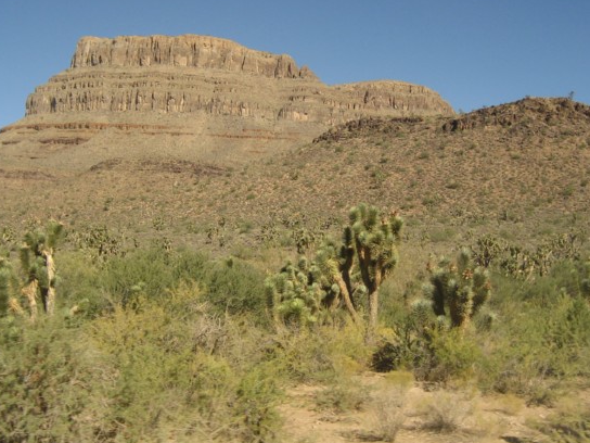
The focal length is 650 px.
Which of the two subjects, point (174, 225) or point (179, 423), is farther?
point (174, 225)

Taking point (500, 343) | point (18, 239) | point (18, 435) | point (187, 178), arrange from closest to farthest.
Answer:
1. point (18, 435)
2. point (500, 343)
3. point (18, 239)
4. point (187, 178)

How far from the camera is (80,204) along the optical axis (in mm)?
51806

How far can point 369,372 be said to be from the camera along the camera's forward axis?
39.9 feet

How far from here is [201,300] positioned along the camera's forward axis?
44.2ft

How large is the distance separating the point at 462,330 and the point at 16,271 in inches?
333

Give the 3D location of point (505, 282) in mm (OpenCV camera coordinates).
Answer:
(5885, 1703, 18413)

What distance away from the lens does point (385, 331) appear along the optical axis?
13213 millimetres

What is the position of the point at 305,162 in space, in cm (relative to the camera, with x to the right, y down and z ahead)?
(80, -462, 5085)

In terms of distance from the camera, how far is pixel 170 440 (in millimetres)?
7293

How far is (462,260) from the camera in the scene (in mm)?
12498

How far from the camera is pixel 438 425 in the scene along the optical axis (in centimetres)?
907

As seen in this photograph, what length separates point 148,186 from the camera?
2247 inches

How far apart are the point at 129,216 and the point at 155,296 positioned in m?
34.0

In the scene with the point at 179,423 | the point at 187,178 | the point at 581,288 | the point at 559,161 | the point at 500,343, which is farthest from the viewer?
the point at 187,178

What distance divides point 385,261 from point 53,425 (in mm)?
8185

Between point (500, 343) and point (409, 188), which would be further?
point (409, 188)

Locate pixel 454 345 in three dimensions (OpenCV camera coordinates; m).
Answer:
(2.69, 2.09, 11.14)

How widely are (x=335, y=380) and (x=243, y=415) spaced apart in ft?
8.96

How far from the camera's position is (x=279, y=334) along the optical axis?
1146cm

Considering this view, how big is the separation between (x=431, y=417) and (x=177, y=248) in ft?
72.1

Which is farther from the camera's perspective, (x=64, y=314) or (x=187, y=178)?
(x=187, y=178)

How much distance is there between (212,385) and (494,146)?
1546 inches
